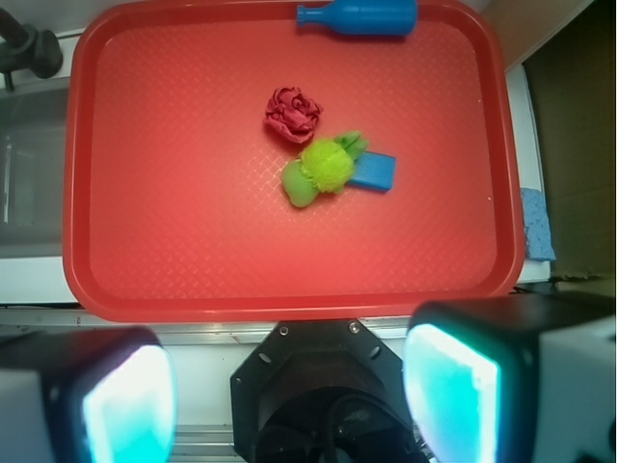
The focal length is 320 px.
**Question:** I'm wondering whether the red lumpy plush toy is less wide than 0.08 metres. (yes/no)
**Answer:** yes

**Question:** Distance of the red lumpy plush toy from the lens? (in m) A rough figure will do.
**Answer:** 0.26 metres

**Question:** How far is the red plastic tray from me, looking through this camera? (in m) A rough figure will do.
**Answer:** 0.29 metres

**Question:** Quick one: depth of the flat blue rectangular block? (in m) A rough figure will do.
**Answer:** 0.28 metres

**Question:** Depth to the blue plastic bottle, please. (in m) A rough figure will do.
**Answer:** 0.28 metres

